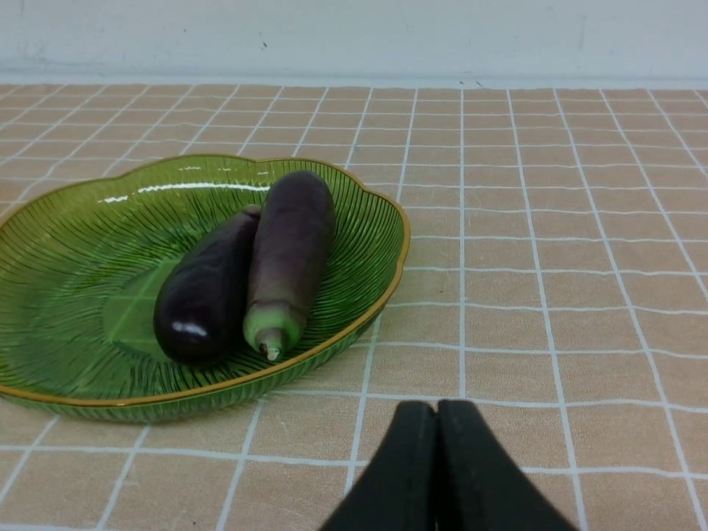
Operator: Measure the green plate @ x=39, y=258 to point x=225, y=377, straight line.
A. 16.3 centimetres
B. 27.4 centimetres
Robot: A
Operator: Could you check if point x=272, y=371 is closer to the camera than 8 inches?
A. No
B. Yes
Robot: A
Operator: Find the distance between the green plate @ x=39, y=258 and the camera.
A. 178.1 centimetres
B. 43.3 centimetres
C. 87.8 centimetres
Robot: B
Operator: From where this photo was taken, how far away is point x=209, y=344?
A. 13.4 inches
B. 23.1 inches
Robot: A
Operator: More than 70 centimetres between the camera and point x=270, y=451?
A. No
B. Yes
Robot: A
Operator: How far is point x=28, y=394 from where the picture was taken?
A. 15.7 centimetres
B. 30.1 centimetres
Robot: B
